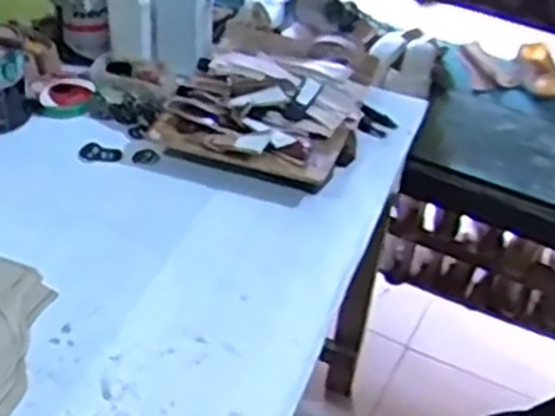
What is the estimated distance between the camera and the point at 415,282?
1.881m

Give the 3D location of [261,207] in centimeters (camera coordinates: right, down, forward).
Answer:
(-2.2, -0.1, 115.1)

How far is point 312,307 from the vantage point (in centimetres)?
106.4

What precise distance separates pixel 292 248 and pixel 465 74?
30.74 inches

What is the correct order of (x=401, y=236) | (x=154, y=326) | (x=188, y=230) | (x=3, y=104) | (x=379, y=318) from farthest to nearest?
(x=379, y=318)
(x=401, y=236)
(x=3, y=104)
(x=188, y=230)
(x=154, y=326)

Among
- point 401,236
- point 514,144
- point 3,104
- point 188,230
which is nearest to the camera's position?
point 188,230

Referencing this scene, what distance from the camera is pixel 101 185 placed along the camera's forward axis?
1166 mm

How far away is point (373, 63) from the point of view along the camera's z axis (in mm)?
1458

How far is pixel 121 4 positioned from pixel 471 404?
1.272m

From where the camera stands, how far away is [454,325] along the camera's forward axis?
1.958 meters

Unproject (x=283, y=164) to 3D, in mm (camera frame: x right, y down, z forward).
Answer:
(8, -59, 1150)

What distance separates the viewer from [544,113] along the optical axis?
1682 millimetres

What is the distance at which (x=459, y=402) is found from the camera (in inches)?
80.55

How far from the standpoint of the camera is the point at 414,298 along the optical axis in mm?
1932

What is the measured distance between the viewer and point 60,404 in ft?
2.912

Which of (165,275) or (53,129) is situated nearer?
(165,275)

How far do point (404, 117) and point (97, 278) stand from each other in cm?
58.7

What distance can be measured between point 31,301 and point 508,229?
87.2cm

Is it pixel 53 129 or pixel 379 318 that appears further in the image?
pixel 379 318

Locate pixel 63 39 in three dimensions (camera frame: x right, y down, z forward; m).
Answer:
(-0.345, -0.271, 1.359)

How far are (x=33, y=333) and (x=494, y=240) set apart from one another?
0.942m

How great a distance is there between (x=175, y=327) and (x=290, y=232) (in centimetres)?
23.9
